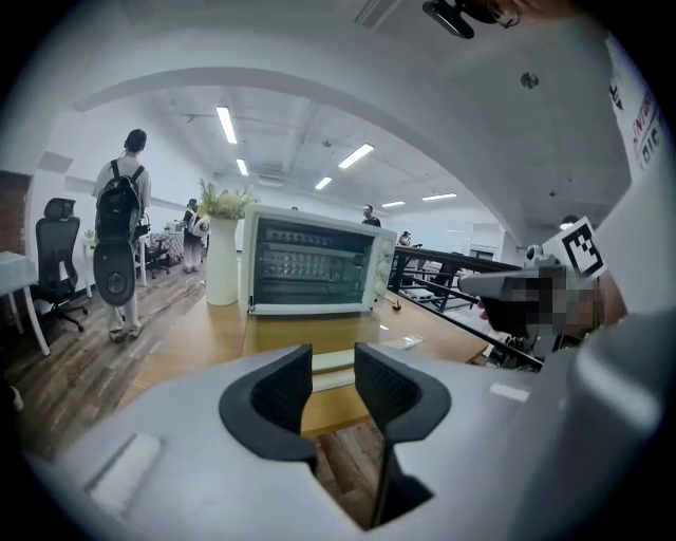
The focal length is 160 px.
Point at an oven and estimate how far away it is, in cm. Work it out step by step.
Position in the image: (311, 278)
Opposite edges: (306, 315), (322, 217)
Size in the image = sqrt((322 - 306)^2 + (315 - 217)^2) = 99 px
Real size: about 25.5 cm
Depth = focal length * real size / size in the image = 160 * 25.5 / 99 = 41.2 cm
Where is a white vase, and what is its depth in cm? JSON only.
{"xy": [222, 268], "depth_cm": 37.1}
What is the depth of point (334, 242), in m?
0.427
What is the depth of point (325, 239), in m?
0.415
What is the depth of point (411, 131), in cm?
117.0
